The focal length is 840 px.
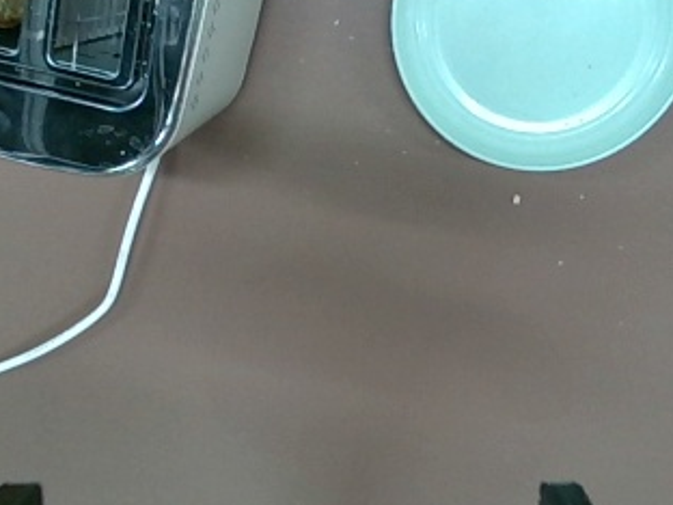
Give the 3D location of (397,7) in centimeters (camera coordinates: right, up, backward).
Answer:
(4.0, 16.1, -53.6)

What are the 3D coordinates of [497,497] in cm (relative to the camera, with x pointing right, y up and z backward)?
(12.9, -19.5, -68.3)

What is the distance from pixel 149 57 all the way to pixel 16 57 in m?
0.07

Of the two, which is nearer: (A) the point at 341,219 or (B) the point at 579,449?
(A) the point at 341,219

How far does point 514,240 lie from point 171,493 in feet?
1.16

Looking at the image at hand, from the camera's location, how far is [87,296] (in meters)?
0.66

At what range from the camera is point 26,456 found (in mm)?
716

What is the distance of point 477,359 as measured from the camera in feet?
2.11

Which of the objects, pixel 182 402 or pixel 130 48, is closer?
pixel 130 48

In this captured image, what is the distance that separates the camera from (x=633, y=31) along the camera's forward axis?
540mm

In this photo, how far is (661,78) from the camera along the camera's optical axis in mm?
541

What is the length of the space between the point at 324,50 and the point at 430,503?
372mm

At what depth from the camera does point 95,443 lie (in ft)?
2.31

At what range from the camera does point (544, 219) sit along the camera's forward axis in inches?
23.59

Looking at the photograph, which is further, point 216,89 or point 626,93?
point 626,93

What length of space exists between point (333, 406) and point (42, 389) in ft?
0.78

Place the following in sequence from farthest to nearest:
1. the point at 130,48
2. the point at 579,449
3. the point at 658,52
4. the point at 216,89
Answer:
the point at 579,449, the point at 658,52, the point at 216,89, the point at 130,48

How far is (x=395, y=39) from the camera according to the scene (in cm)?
54.2

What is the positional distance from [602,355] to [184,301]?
0.32m

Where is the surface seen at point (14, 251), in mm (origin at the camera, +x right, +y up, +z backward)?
(-249, 2, -650)

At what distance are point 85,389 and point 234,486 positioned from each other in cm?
14.5

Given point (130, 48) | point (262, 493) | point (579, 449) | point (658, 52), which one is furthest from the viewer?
point (262, 493)

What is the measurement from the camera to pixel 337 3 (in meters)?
0.56
